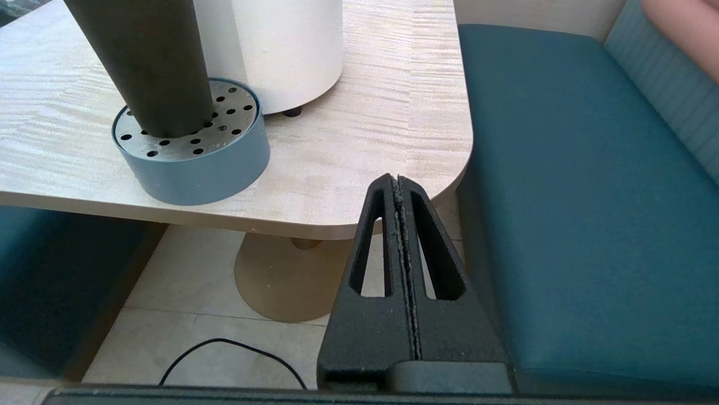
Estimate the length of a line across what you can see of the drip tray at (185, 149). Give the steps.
Real size: about 11.2 cm
Opposite edges: (130, 168), (264, 122)
Size in pixels = sqrt((264 - 130)^2 + (168 - 122)^2) = 142 px
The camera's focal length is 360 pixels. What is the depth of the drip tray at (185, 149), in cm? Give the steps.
Distance from the camera = focal length * real size / size in pixels = 360 * 11.2 / 142 = 28.4 cm
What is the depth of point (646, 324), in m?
0.57
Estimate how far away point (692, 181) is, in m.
0.78
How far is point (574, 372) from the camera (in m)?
0.56
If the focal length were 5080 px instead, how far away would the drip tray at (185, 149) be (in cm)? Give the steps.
Distance from the camera = focal length * real size / size in pixels = 5080 * 11.2 / 142 = 400.7 cm
